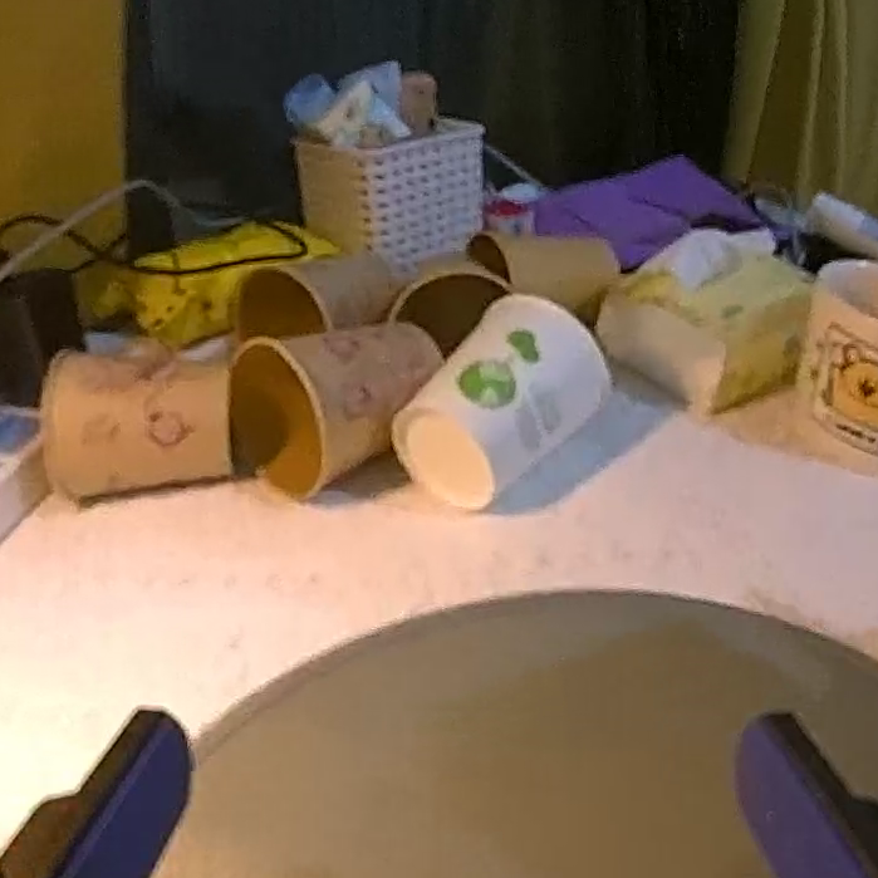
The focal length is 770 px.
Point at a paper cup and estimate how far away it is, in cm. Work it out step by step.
Pixel: (528, 377)
Endpoints: (419, 484), (580, 323)
Apparent span = √((580 − 419)² + (484 − 323)²) = 228 px
True span ≈ 10.0 cm
Depth = focal length × true span / apparent span = 770 × 10.0 / 228 = 33.8 cm
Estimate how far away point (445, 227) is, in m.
0.480
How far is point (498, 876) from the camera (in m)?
0.198
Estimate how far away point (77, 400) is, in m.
0.304
